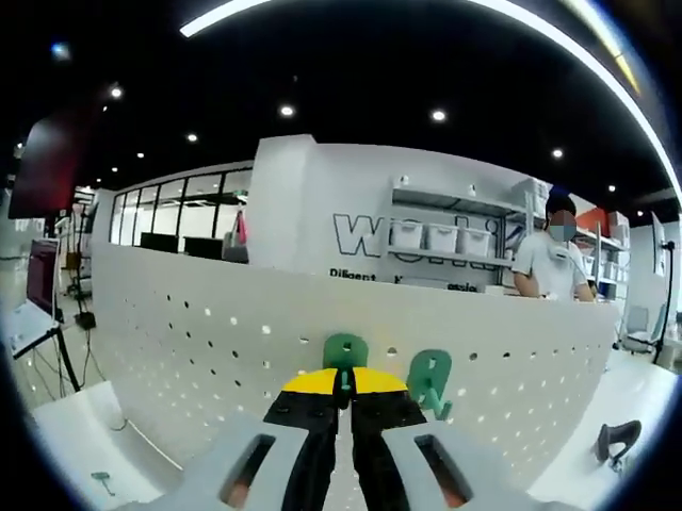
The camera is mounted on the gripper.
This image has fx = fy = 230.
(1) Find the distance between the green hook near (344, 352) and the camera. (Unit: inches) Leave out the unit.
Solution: 4.8
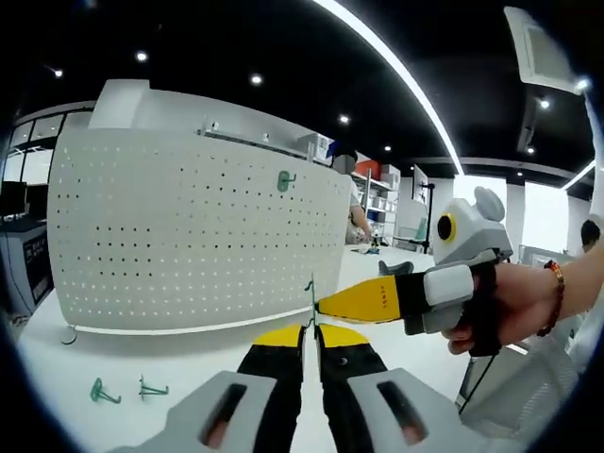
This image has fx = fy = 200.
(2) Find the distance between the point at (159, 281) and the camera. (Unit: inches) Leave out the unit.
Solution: 10.7
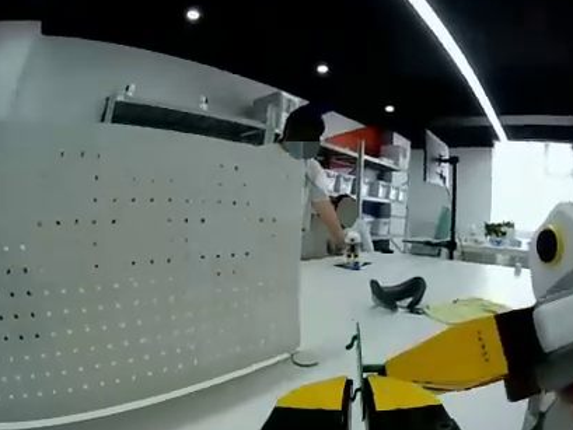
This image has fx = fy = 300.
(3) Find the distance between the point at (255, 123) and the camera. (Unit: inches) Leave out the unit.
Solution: 105.9
